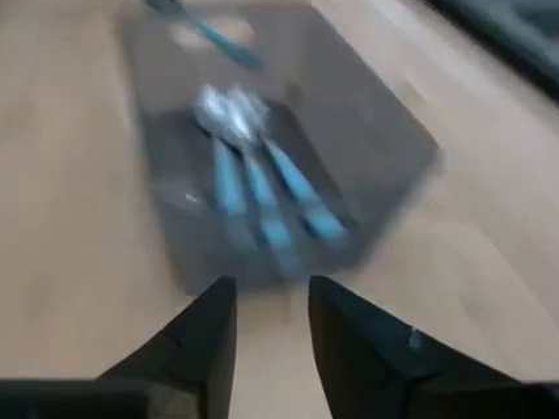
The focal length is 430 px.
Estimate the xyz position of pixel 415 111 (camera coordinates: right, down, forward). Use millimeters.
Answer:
(114, -83, 378)

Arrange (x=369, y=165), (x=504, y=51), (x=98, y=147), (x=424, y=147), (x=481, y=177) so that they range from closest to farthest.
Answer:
1. (x=424, y=147)
2. (x=369, y=165)
3. (x=98, y=147)
4. (x=481, y=177)
5. (x=504, y=51)

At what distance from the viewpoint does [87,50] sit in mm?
387

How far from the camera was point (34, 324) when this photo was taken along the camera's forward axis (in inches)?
8.09

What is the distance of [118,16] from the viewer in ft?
1.443

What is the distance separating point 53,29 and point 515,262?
44.8 cm

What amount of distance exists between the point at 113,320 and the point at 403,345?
18.2 centimetres

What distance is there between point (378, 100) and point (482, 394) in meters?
0.224

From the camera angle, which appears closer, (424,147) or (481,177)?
(424,147)

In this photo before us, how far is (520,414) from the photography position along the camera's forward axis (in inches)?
1.63

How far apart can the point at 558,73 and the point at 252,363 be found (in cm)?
38.6

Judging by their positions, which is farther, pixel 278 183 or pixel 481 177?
pixel 481 177

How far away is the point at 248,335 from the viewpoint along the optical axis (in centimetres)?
22.0

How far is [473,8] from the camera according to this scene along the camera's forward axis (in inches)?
19.31

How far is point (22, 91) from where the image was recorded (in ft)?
1.095

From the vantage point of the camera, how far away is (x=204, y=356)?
6.4cm

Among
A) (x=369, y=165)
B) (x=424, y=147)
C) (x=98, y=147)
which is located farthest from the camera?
(x=98, y=147)

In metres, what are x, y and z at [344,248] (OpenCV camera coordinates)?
(0.036, 0.022, 0.243)

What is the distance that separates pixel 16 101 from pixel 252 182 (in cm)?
21.2

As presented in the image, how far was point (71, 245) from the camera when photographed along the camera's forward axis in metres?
0.241

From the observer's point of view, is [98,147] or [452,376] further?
[98,147]

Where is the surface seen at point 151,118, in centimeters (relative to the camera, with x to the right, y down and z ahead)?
(-10.2, -7.2, 33.0)

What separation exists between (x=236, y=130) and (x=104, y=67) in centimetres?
15.9
